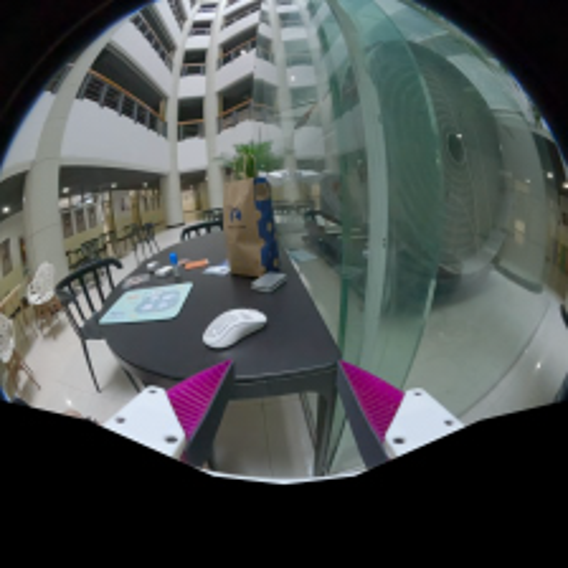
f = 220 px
**Question:** What is the true 3D distance from point x=221, y=270 to point x=234, y=300? Tell me briefly.
**Answer:** About 0.248 m.

**Question:** Any idea how far point x=171, y=221 is from point x=176, y=348? Tell me briefly.
**Answer:** Around 8.640 m.

**Question:** How far back from the lens is point x=221, y=270? Tell me briefly.
**Answer:** 0.745 m from the camera.

**Question:** is the camera less than 0.8 m away from point x=153, y=353
(yes/no)
**Answer:** Yes

**Question:** Estimate how far point x=277, y=419 lies from point x=173, y=414 in the physical scene. Tell me briefly.
**Answer:** Estimated: 1.226 m.

**Question:** What distance is point x=173, y=414 from the camera at? Tell me briefly.
**Answer:** Looks like 0.080 m.

**Question:** depth of point x=277, y=419 relative to point x=176, y=348, how much more
Tell me briefly.
**Answer:** Roughly 0.720 m farther from the camera.

**Question:** Say whether point x=171, y=221 is located less than 10 m from the camera that shot this. (yes/no)
**Answer:** Yes

